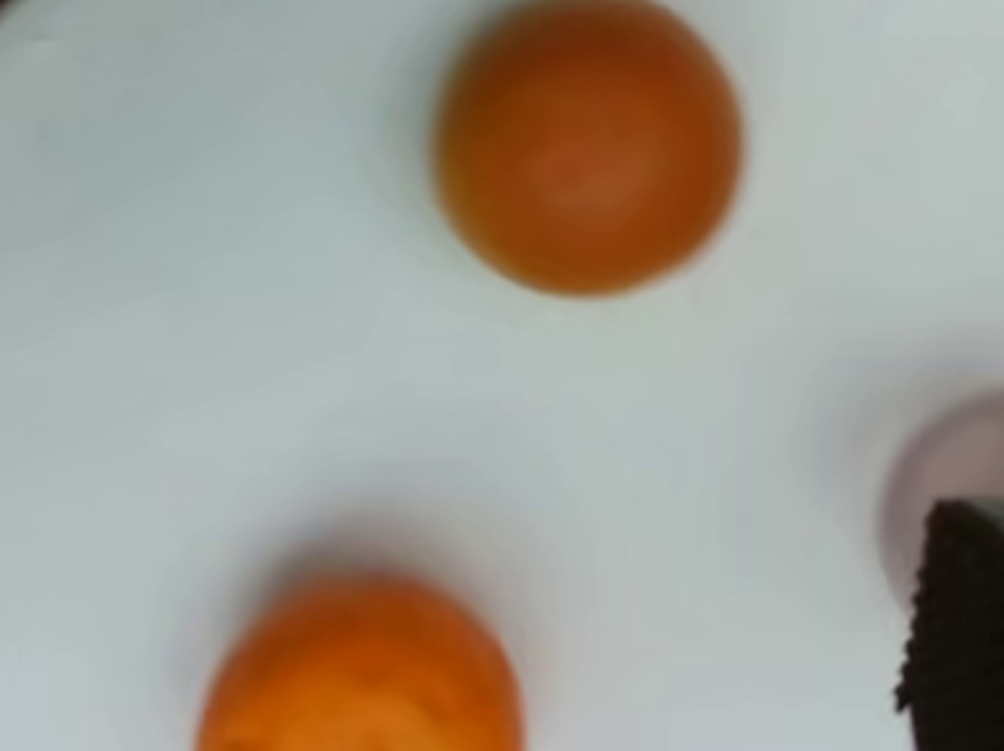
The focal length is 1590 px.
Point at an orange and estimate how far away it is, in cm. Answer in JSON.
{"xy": [369, 686], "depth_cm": 32.3}
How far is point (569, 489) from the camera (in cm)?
37.0
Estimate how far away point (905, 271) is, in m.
0.360
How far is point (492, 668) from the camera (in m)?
0.341
